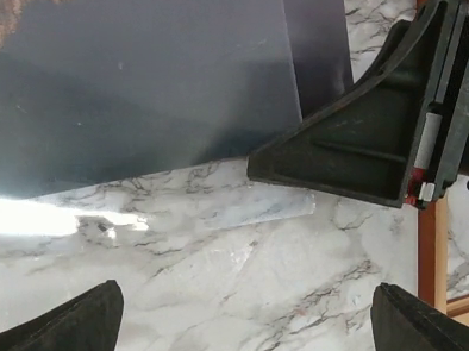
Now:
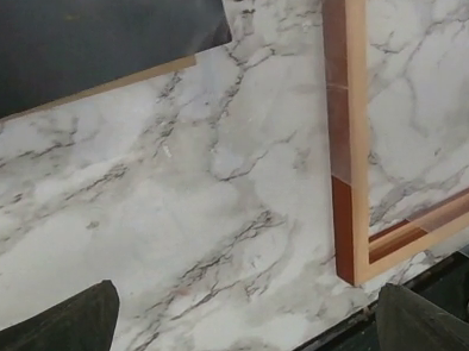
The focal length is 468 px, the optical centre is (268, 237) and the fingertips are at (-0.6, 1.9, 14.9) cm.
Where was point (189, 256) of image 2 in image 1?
[311, 283]
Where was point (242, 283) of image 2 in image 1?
[344, 316]
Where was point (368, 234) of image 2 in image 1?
[446, 296]
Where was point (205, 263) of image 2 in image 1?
[320, 292]
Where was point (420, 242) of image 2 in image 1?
out of view
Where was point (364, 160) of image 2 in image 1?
[444, 234]
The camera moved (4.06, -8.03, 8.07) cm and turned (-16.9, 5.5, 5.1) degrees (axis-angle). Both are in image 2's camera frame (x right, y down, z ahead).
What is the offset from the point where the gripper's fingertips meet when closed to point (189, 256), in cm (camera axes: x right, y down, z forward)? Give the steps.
In image 1: (311, 283)
Lens distortion: small
Without the rotation = (311, 283) rotated by (16.9, -5.5, -5.1) degrees = (264, 142)
Disparity in y = 142 - 256 = -114 px
Pixels from centre = 142 - 237 = -95 px
Depth = (focal length * move down - pixels from centre * move ahead) / disparity = (468 * (-8.03) - (-95) * 8.07) / (-114) = (-3758.04 - (-766.65)) / (-114) = -2991.39 / (-114) = 26.2 cm
Right of the camera = (x - centre x) * depth / focal length = (189 - 268) * 26.2 / 468 = -4.4 cm
Down from the camera = (y - centre y) * depth / focal length = (256 - 237) * 26.2 / 468 = 1.1 cm
From the fingertips = (right, down, depth) - fingertips = (-4.4, 1.1, 26.2) - (-0.6, 1.9, 14.9) = (-3.8, -0.8, 11.3) cm
Between the fingers? no
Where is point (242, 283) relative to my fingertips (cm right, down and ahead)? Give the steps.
In image 1: (344, 316)
Lens distortion: small
Without the rotation = (344, 316) rotated by (16.9, -5.5, -5.1) degrees = (298, 172)
Disparity in y = 172 - 283 = -111 px
Pixels from centre = 172 - 237 = -65 px
Depth = (focal length * move down - pixels from centre * move ahead) / disparity = (468 * (-8.03) - (-65) * 8.07) / (-111) = (-3758.04 - (-524.55)) / (-111) = -3233.49 / (-111) = 29.1 cm
Right of the camera = (x - centre x) * depth / focal length = (242 - 268) * 29.1 / 468 = -1.6 cm
Down from the camera = (y - centre y) * depth / focal length = (283 - 237) * 29.1 / 468 = 2.9 cm
From the fingertips = (right, down, depth) - fingertips = (-1.6, 2.9, 29.1) - (-0.6, 1.9, 14.9) = (-1.0, 1.0, 14.2) cm
Between the fingers? no
